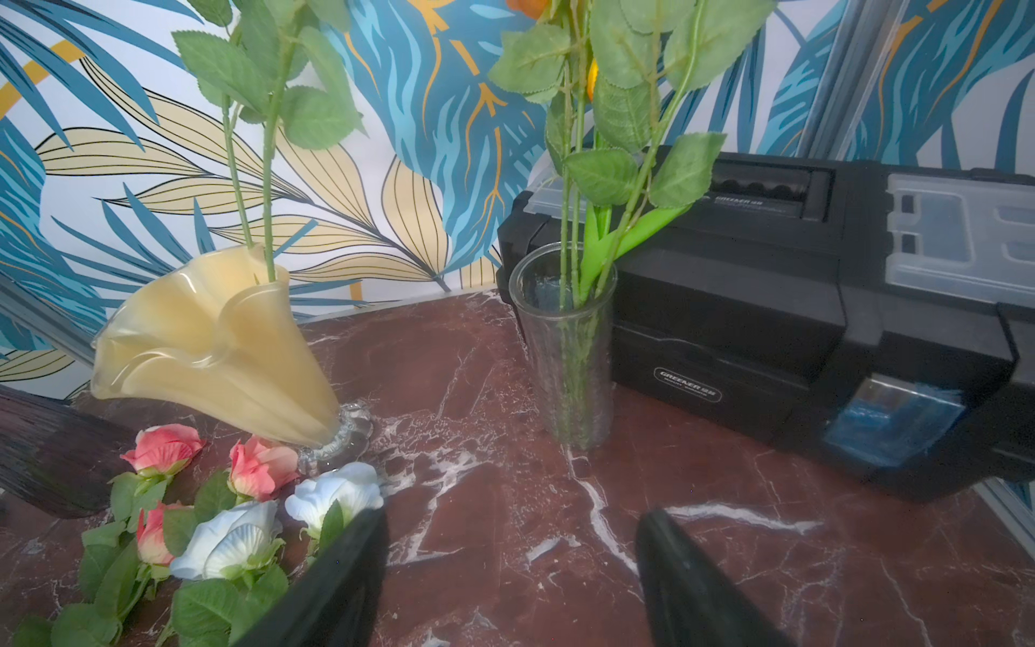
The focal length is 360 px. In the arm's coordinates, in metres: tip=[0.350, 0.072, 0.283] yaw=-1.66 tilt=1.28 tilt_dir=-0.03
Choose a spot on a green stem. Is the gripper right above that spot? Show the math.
Green stem: at (289, 46)
Spot straight below the gripper: below the image
Error right in the image ≈ -0.105 m
Error up in the image ≈ 0.200 m
Image right, in the arm's axes = (cos(yaw), sin(yaw)) = (cos(-1.66), sin(-1.66)) = (-0.089, -0.996)
Image up, in the arm's axes = (-sin(yaw), cos(yaw)) = (0.996, -0.089)
Move = error right * image right + error up * image up = -0.105 * (-0.089, -0.996) + 0.200 * (0.996, -0.089) = (0.209, 0.087) m
Goal = tip + move = (0.350, 0.072) + (0.209, 0.087) = (0.559, 0.159) m
Distance to move = sqrt(0.209^2 + 0.087^2) = 0.226 m
Lined up (within 0.02 m)? 0.226 >= 0.02, so no
